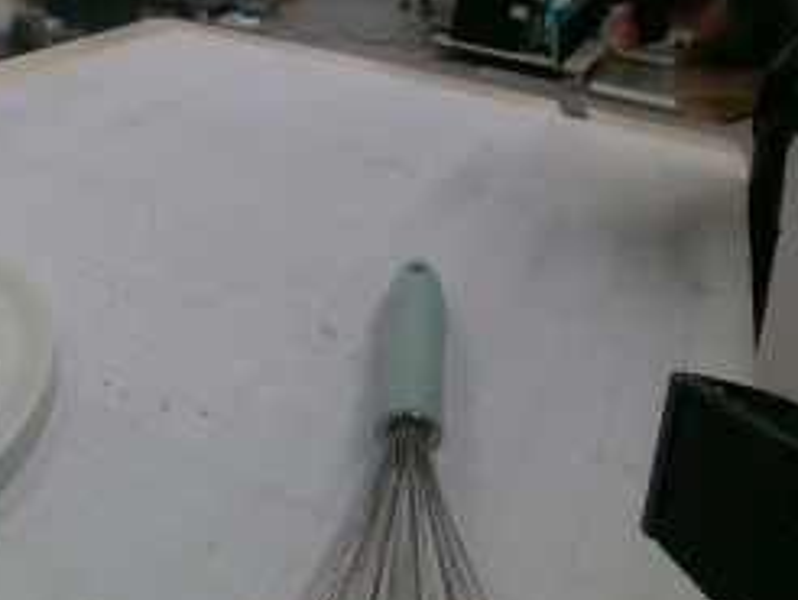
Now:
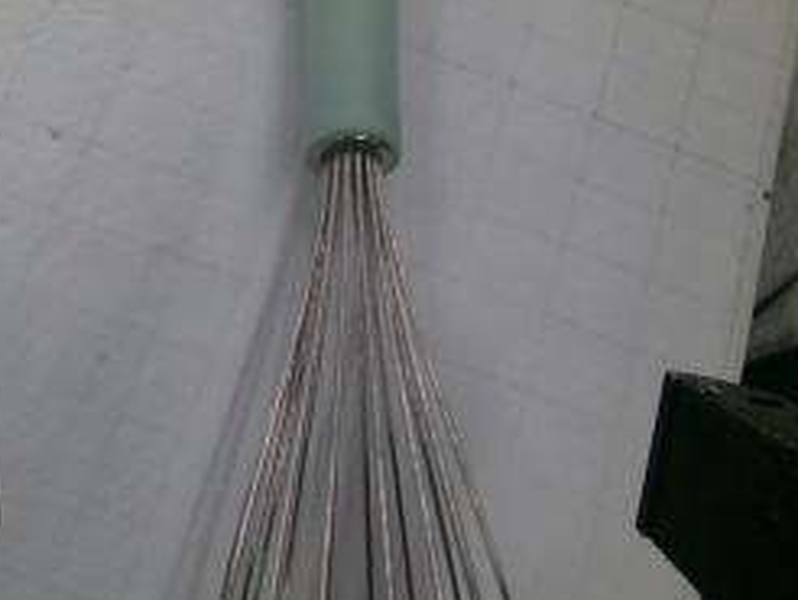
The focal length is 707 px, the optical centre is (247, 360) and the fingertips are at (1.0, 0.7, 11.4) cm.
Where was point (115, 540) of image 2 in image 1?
out of view
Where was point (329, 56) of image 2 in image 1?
[395, 374]
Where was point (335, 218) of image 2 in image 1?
[393, 464]
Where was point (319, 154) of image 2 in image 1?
[385, 428]
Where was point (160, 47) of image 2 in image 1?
[283, 379]
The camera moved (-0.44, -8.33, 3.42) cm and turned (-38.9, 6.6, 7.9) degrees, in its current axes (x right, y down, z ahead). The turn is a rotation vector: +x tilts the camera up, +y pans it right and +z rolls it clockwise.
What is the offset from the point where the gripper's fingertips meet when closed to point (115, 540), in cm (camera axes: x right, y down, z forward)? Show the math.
Match in image 1: out of view, so can't triangulate
Depth by eye ~ 15.0 cm
Right of the camera = (x - centre x) * depth / focal length = (115 - 247) * 15.0 / 707 = -2.8 cm
Down from the camera = (y - centre y) * depth / focal length = (540 - 360) * 15.0 / 707 = 3.8 cm
Offset = (right, down, depth) - fingertips = (-2.8, 3.8, 15.0) - (1.0, 0.7, 11.4) = (-3.8, 3.1, 3.6) cm
Between the fingers? no
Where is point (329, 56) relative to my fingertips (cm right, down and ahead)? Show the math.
Match in image 1: (395, 374)
Lens distortion: small
Corrected for the turn = (395, 374) rotated by (38.9, -6.6, -7.9) degrees = (298, -204)
Shift in y = -204 - 56 = -260 px
Pixels from centre = -204 - 360 = -564 px
Depth = (focal length * move down - pixels from centre * move ahead) / shift = (707 * (-8.33) - (-564) * 3.42) / (-260) = (-5889.31 - (-1928.88)) / (-260) = -3960.43 / (-260) = 15.2 cm
Right of the camera = (x - centre x) * depth / focal length = (329 - 247) * 15.2 / 707 = 1.8 cm
Down from the camera = (y - centre y) * depth / focal length = (56 - 360) * 15.2 / 707 = -6.5 cm
Offset = (right, down, depth) - fingertips = (1.8, -6.5, 15.2) - (1.0, 0.7, 11.4) = (0.8, -7.2, 3.8) cm
Between the fingers? no
